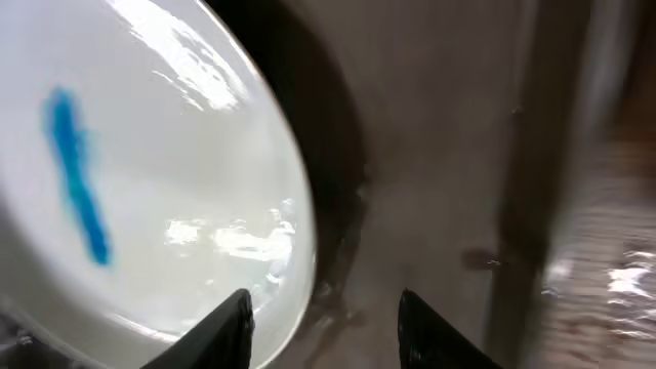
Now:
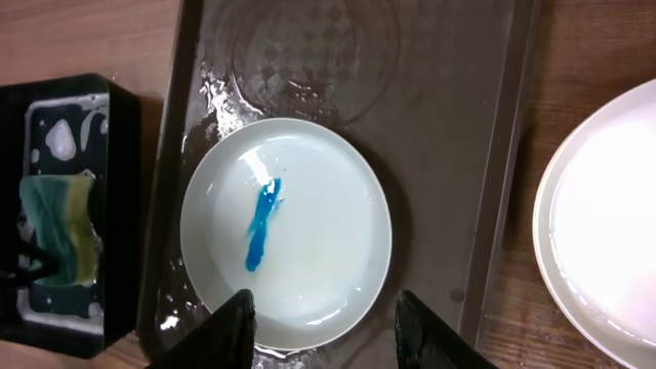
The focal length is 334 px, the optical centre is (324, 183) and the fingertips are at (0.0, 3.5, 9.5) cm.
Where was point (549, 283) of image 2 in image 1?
out of view
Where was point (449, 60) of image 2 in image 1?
out of view
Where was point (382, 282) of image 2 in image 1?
[313, 260]
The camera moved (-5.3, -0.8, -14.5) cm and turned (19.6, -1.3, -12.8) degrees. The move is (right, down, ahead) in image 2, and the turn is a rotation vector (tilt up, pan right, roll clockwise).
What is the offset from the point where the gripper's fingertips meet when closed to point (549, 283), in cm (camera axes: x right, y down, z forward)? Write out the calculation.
Match in image 1: out of view, so can't triangulate
Depth ≈ 21.1 cm
Right of the camera ≈ 14.4 cm
Down from the camera ≈ 6.4 cm
From the fingertips = (right, down, depth) - fingertips = (14.4, 6.4, 21.1) - (0.0, 3.5, 9.5) = (14.4, 2.9, 11.6) cm
Between the fingers? no
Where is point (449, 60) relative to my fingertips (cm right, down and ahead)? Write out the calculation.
Match in image 1: out of view, so can't triangulate
Depth ≈ 25.1 cm
Right of the camera = (x - centre x) * depth / focal length = (449 - 324) * 25.1 / 334 = 9.4 cm
Down from the camera = (y - centre y) * depth / focal length = (60 - 183) * 25.1 / 334 = -9.2 cm
From the fingertips = (right, down, depth) - fingertips = (9.4, -9.2, 25.1) - (0.0, 3.5, 9.5) = (9.4, -12.7, 15.6) cm
Between the fingers? no
